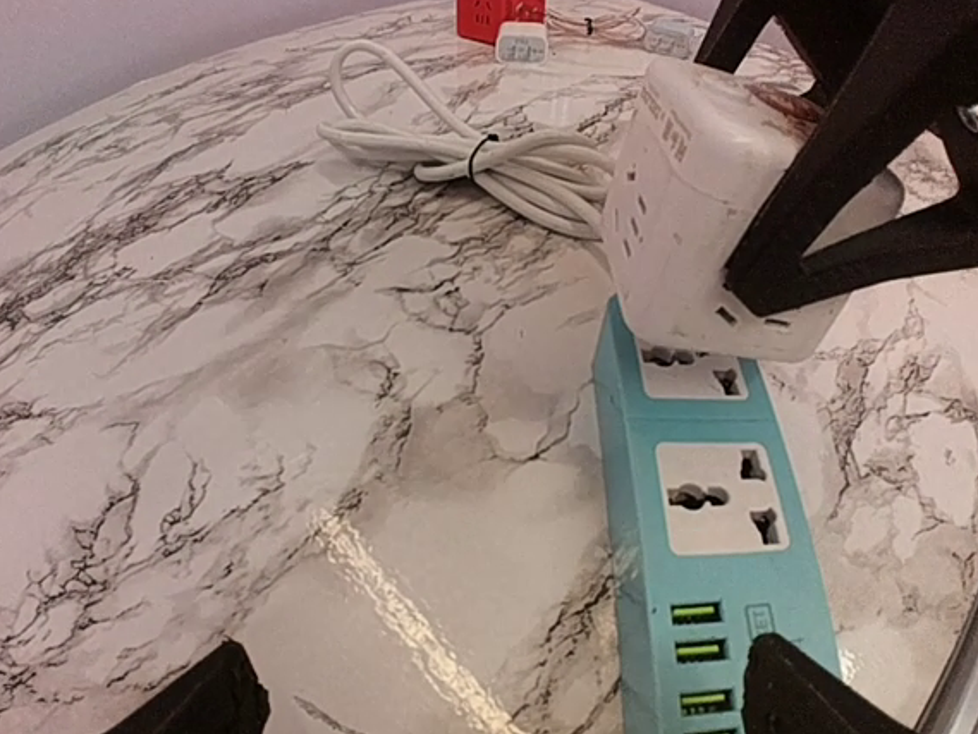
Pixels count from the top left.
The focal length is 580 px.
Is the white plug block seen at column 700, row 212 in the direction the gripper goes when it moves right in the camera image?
yes
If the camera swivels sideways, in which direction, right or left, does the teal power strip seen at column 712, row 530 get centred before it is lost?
right
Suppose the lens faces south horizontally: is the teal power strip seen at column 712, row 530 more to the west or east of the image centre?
west
